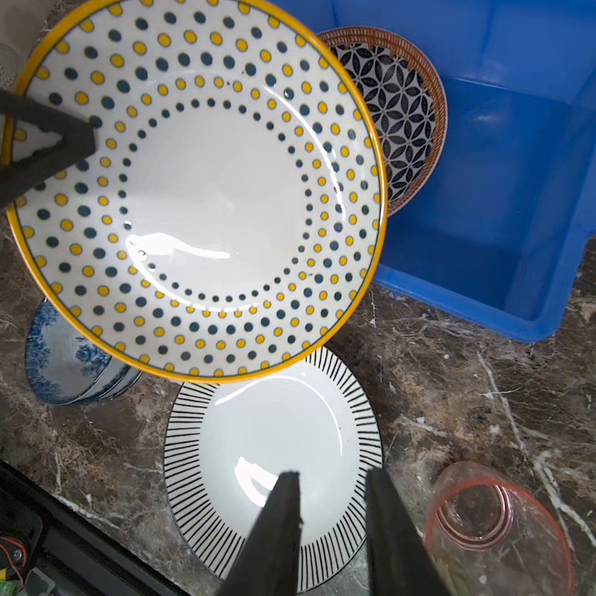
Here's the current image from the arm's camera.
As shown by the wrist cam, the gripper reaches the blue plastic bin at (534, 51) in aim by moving up.
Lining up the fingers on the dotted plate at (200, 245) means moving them 0.085 m left and 0.009 m up.
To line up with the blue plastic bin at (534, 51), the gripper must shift right.
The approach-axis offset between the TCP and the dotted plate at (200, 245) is 0.157 m.
